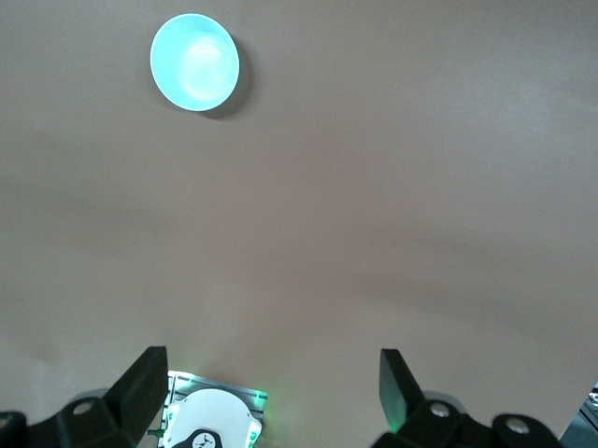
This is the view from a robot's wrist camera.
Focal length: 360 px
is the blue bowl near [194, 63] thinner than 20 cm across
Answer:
Yes
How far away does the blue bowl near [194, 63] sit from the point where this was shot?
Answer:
The blue bowl near [194, 63] sits about 51.6 cm away.
